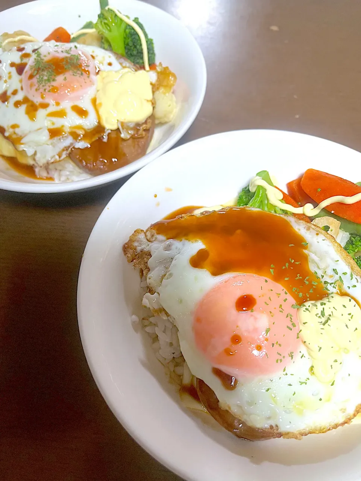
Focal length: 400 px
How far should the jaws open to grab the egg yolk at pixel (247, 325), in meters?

approximately 0.042 m

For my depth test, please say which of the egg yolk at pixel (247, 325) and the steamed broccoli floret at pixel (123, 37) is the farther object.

the steamed broccoli floret

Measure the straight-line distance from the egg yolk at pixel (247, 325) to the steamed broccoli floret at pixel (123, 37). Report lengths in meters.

approximately 0.209 m

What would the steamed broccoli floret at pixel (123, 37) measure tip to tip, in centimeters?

approximately 4.7 cm

